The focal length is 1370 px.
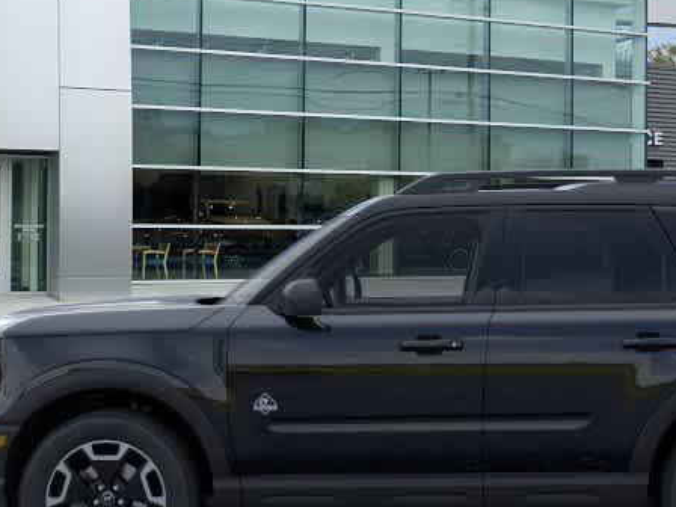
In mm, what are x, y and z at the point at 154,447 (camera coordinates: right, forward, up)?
(-784, 5970, -832)

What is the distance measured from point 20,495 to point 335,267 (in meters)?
1.68

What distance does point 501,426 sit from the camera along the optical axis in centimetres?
593

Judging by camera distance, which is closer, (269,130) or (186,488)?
(186,488)

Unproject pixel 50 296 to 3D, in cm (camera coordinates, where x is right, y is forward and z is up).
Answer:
(-551, 2693, -83)

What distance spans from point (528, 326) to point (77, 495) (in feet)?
6.85

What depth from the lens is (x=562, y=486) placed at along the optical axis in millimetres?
5899

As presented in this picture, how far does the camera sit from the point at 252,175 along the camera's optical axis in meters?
30.5

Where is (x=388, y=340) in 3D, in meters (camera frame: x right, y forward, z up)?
(0.22, 5.97, -0.38)

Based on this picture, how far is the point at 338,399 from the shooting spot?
5.95 m

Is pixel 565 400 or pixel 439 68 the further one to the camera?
pixel 439 68

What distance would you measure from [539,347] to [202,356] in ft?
4.80

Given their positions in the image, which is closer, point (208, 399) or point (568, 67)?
point (208, 399)

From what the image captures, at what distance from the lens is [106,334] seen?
610 cm

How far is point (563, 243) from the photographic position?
20.2 ft

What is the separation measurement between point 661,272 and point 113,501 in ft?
8.57

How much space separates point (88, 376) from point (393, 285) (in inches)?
54.3

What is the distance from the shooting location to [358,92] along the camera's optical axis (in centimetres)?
3169

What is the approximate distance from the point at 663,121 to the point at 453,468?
40.2 meters

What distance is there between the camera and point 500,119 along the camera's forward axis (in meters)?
32.9

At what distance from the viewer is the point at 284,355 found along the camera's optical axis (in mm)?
5989
